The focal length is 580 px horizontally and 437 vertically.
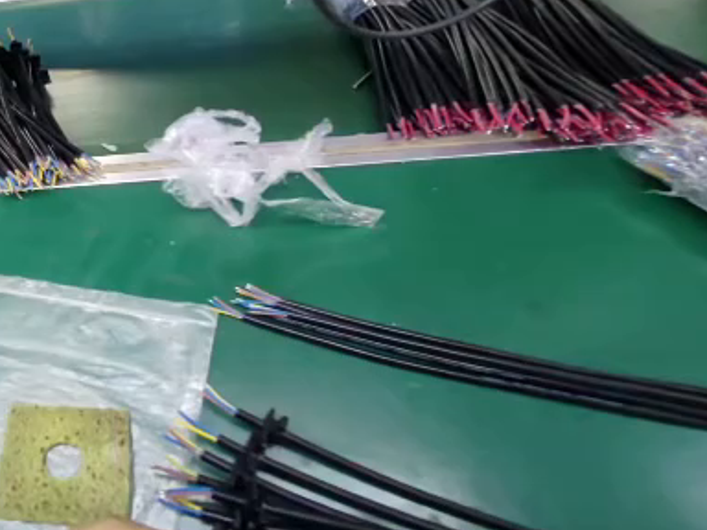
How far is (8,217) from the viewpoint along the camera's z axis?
1.313ft

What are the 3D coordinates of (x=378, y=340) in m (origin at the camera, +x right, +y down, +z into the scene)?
(0.010, 0.054, 0.391)

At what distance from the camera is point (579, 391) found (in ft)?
1.310

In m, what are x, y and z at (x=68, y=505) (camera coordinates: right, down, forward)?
(-0.132, 0.160, 0.299)

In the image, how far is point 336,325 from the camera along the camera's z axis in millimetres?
391

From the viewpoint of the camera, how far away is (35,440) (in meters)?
0.311

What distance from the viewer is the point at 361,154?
19.49 inches

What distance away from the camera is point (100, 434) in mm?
322

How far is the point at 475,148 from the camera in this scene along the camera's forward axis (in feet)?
1.708

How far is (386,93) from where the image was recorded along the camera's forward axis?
1.740 ft

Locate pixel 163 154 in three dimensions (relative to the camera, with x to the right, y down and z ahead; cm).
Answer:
(-13.0, -10.6, 44.4)

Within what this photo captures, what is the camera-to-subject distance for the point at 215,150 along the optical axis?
0.436 m
